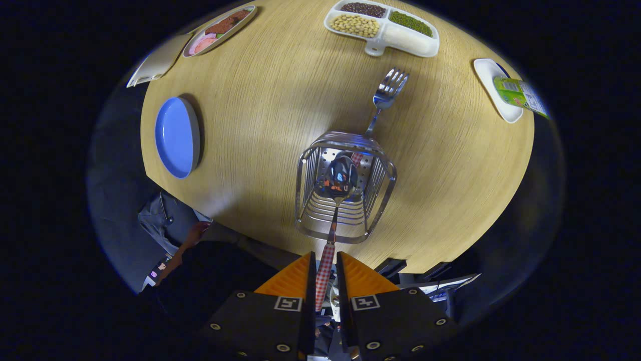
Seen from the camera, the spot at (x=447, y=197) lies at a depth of 211 mm.
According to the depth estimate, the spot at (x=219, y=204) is 334 mm from the camera.
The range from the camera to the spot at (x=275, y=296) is 66 mm.
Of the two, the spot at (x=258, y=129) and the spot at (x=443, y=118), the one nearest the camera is the spot at (x=443, y=118).
